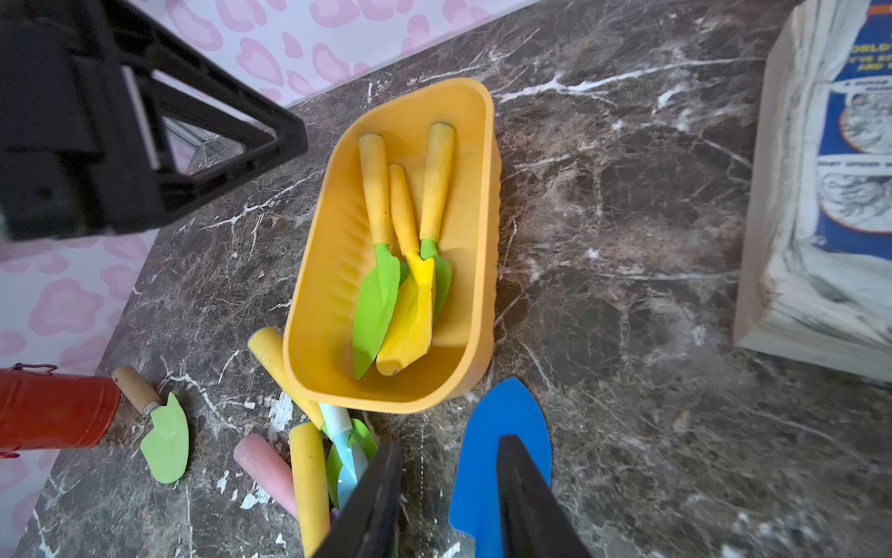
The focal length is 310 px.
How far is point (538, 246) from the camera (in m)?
0.249
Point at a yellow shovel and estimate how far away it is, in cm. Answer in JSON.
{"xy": [407, 340], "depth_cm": 24.0}
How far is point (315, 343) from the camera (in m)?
0.257
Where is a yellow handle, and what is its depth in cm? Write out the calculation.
Position in the image: (441, 136)
Endpoints: (430, 238), (443, 123)
Span in pixels = √((443 - 430)² + (238 - 123)²) = 116 px
Actual span ≈ 9.9 cm
Depth = focal length · actual span / span in pixels = 310 · 9.9 / 116 = 26.5 cm
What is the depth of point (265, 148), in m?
0.140
